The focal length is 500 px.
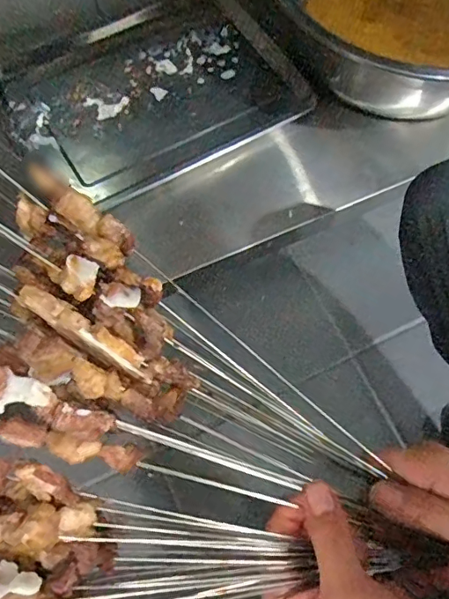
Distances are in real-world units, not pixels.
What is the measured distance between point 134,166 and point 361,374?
0.422 meters

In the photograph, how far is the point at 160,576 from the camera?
265mm

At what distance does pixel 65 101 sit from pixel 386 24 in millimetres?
470

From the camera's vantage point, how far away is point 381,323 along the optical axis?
0.745 meters

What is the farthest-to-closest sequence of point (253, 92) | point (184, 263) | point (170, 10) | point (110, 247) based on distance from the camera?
point (170, 10) → point (253, 92) → point (184, 263) → point (110, 247)

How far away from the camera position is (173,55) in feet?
2.450

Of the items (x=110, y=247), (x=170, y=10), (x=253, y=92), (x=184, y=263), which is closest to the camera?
(x=110, y=247)

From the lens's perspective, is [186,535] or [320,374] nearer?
[186,535]

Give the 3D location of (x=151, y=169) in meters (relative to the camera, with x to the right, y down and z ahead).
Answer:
(-0.099, -0.178, 0.689)

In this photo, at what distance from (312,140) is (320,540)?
561 mm

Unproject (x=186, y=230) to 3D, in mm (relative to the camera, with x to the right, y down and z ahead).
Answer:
(-50, -90, 659)

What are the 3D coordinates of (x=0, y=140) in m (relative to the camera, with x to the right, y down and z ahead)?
(-0.296, -0.210, 0.665)

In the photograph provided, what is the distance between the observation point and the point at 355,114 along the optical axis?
0.712 m

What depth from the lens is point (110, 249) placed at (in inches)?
10.32

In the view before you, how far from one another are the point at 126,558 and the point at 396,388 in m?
0.518

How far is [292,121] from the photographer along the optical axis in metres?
0.687

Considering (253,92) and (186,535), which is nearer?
(186,535)

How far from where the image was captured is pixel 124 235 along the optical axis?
0.285 meters

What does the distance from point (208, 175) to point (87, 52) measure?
11.54 inches

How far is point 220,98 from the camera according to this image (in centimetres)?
72.1

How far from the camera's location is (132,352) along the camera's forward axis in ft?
0.863

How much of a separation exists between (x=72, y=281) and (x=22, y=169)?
1.563ft

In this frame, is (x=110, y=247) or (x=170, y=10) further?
(x=170, y=10)
